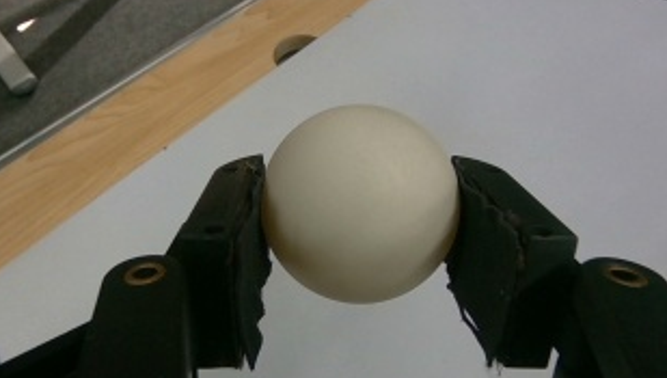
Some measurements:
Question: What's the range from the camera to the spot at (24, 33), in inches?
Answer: Around 52.5 inches.

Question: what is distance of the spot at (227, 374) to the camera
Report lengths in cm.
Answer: Close to 26.7 centimeters.

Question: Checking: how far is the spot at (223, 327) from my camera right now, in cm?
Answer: Looks like 7.7 centimeters.

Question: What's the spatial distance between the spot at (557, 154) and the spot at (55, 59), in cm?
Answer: It comes to 138.1 centimeters.

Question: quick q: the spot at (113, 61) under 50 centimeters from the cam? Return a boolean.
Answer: false

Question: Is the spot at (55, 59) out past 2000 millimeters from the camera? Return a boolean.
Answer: false

